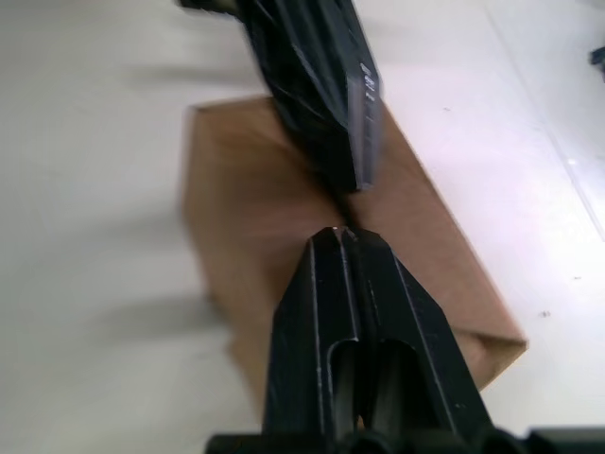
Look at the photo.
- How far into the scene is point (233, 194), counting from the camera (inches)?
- about 4.0 in
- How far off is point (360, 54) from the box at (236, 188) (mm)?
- about 49 mm
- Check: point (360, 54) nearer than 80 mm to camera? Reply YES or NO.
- NO
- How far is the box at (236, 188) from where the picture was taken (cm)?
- about 10.1 cm
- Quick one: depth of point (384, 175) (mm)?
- about 114 mm
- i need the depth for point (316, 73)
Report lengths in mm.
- about 93 mm
